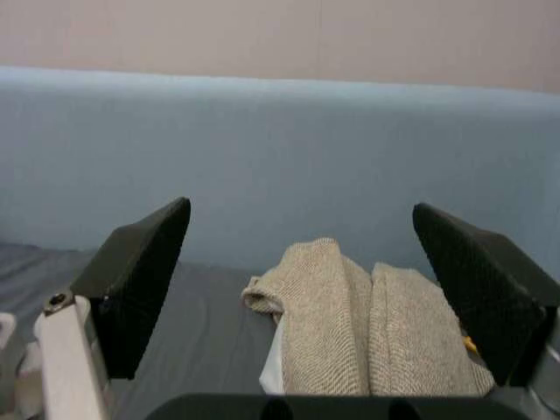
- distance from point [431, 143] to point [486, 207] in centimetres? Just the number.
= 18.8
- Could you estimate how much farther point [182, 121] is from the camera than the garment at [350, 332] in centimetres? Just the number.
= 34.7
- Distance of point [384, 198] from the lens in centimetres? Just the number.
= 71.4
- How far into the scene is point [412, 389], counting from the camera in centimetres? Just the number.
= 29.2
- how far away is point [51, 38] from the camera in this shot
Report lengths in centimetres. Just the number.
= 82.9
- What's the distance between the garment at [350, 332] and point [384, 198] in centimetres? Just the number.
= 40.6
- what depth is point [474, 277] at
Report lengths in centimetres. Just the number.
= 9.3
